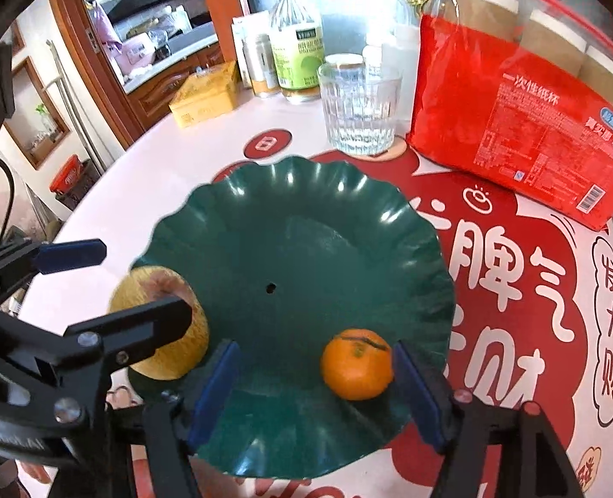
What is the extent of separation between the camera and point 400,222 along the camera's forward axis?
17.9 cm

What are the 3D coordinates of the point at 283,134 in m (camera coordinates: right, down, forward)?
(-0.029, -0.141, 0.300)

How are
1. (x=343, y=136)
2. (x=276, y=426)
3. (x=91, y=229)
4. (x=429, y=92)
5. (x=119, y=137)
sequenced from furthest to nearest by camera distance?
1. (x=119, y=137)
2. (x=91, y=229)
3. (x=343, y=136)
4. (x=429, y=92)
5. (x=276, y=426)

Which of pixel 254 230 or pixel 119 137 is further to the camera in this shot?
pixel 119 137

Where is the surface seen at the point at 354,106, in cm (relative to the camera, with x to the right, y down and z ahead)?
(4.3, -13.5, 21.8)

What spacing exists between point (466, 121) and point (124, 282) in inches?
11.17

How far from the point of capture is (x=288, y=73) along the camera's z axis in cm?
30.6

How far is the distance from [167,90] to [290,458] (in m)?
1.423

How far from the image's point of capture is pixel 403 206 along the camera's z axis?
0.595 ft

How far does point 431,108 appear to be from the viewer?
195 mm

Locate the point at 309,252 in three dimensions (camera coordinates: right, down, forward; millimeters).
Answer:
(2, 3, 191)

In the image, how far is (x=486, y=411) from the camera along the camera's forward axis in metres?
0.058

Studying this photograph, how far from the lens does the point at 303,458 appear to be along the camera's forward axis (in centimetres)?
10.6

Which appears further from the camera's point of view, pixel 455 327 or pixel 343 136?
pixel 343 136

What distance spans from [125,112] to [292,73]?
94.2 cm

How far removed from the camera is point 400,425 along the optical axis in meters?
0.107

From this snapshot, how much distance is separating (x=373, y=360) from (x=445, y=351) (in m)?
0.045

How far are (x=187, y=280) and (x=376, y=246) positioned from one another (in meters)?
0.148

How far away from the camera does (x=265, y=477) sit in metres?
0.099

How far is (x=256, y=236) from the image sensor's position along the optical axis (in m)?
0.206

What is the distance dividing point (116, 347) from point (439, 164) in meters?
0.292

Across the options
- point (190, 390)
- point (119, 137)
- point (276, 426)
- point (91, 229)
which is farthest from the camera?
point (119, 137)
